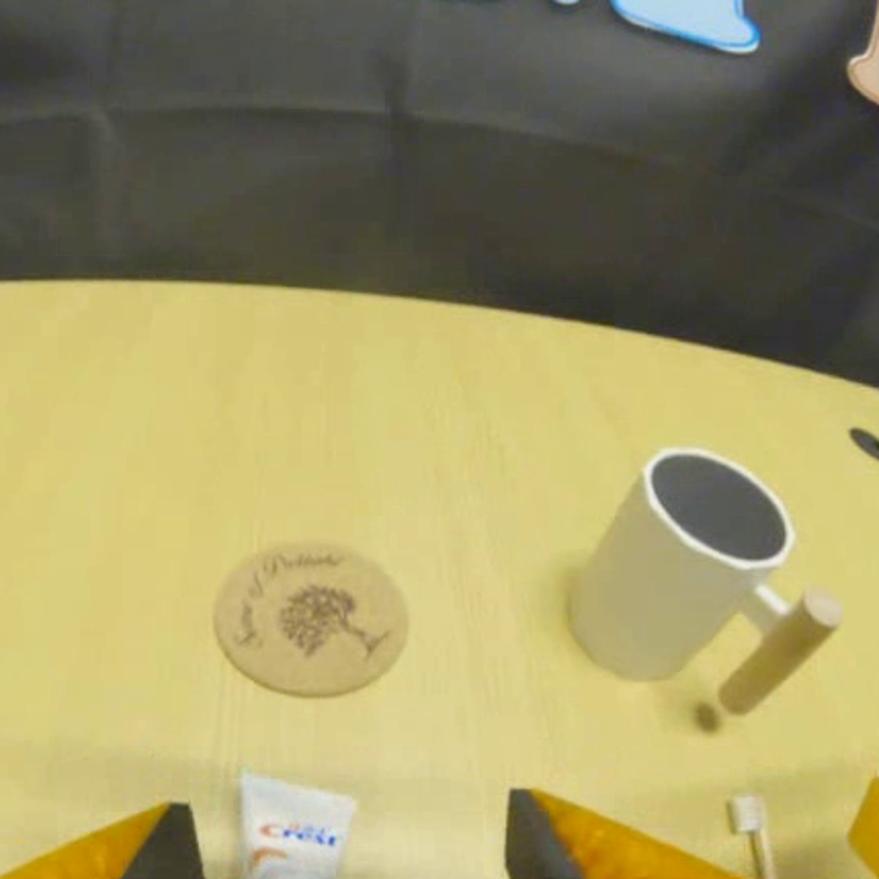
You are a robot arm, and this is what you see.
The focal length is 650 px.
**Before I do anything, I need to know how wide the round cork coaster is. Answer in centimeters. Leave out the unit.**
10

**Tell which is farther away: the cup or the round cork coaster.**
round cork coaster

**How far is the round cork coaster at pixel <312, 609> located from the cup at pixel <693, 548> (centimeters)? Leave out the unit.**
19

